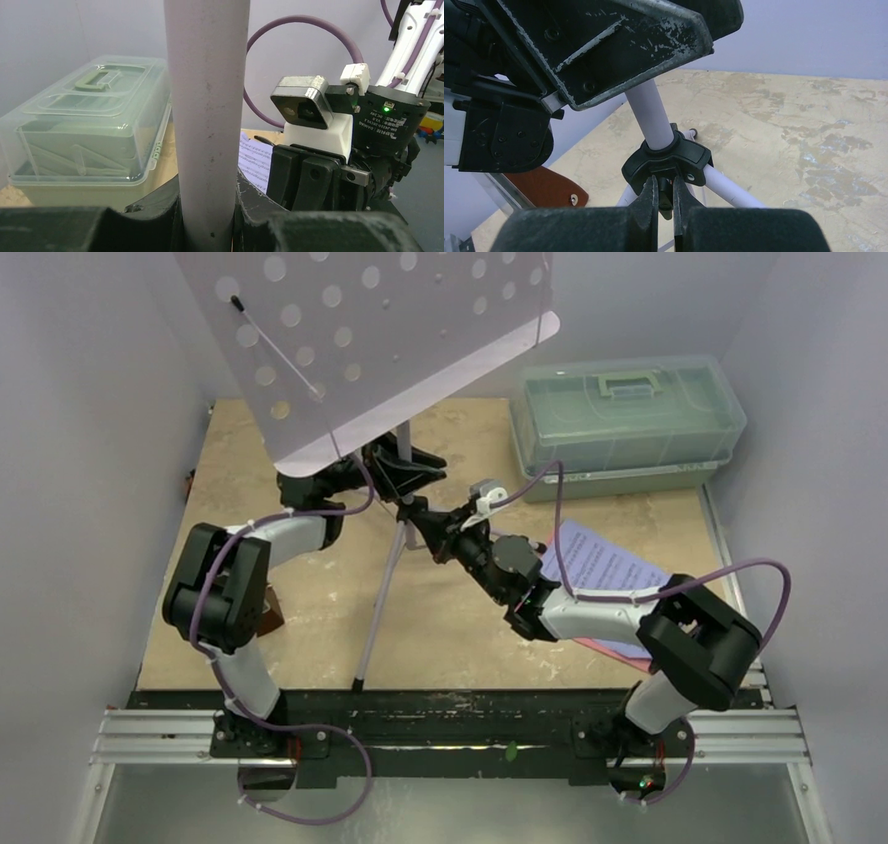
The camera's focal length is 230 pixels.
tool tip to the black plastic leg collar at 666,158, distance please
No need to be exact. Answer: approx. 2 cm
